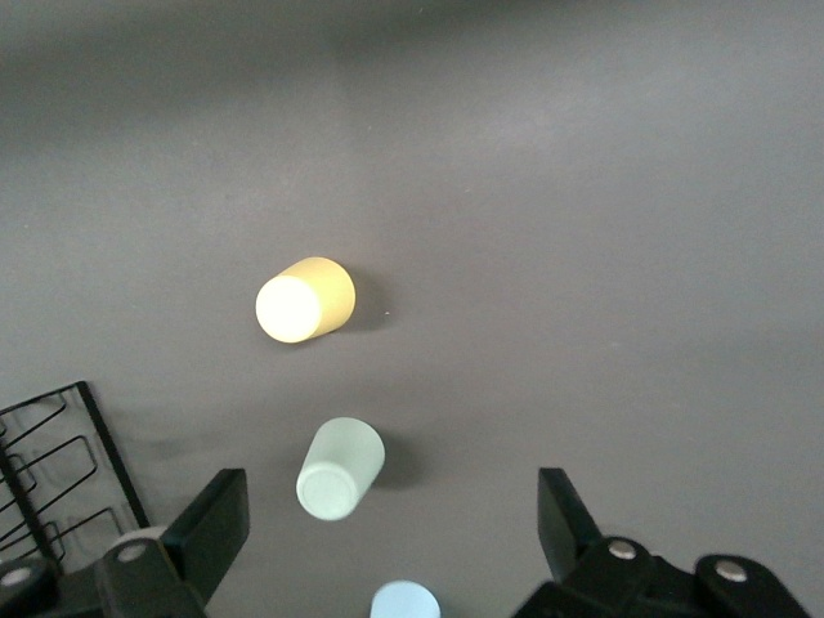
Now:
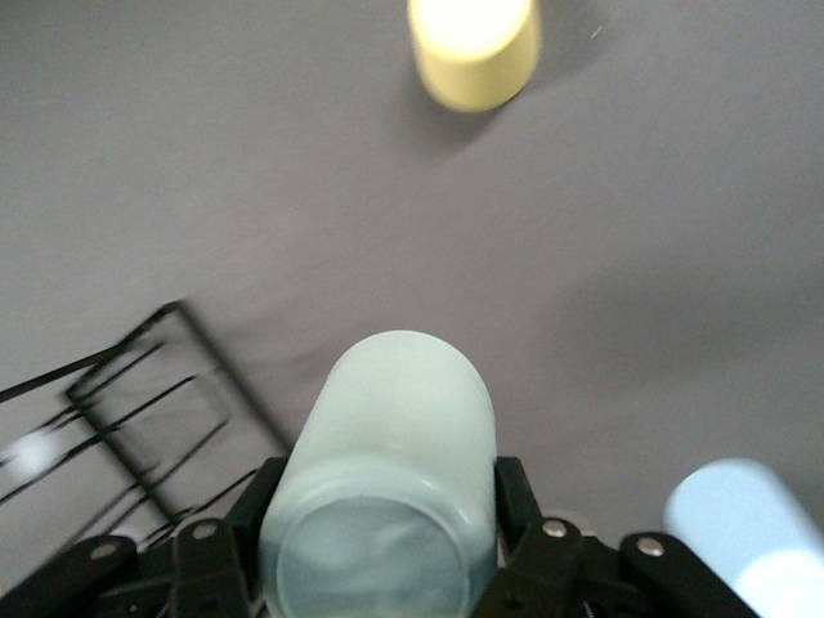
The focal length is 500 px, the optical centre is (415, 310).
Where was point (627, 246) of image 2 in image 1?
[379, 438]
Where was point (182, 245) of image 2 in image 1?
[96, 348]
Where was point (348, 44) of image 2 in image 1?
[237, 265]
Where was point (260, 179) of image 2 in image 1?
[160, 325]
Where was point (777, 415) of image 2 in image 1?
[446, 560]
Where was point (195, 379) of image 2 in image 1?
[84, 437]
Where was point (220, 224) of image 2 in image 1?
[126, 344]
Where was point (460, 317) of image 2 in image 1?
[268, 448]
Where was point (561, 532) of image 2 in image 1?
on the gripper
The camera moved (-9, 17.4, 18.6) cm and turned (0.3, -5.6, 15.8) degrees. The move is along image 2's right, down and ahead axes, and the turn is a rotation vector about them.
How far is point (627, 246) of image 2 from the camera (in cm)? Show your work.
In image 1: (379, 438)
Lens distortion: small
Corrected for the turn = (379, 438) rotated by (-0.3, 5.6, -15.8) degrees = (464, 439)
Shift in y = 439 - 246 = 193 px
Pixels from centre = 439 - 310 = 129 px
Depth = (focal length × move down - pixels from centre × move ahead) / shift = (500 × 17.4 - 129 × 18.6) / 193 = (8700 - 2399.4) / 193 = 6300.6 / 193 = 32.6 cm
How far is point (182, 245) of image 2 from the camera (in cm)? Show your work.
In image 1: (96, 348)
Lens distortion: small
Corrected for the turn = (96, 348) rotated by (-0.3, 5.6, -15.8) degrees = (181, 423)
Shift in y = 423 - 245 = 178 px
Pixels from centre = 423 - 310 = 113 px
Depth = (focal length × move down - pixels from centre × move ahead) / shift = (500 × 17.4 - 113 × 18.6) / 178 = (8700 - 2101.8) / 178 = 6598.2 / 178 = 37.1 cm
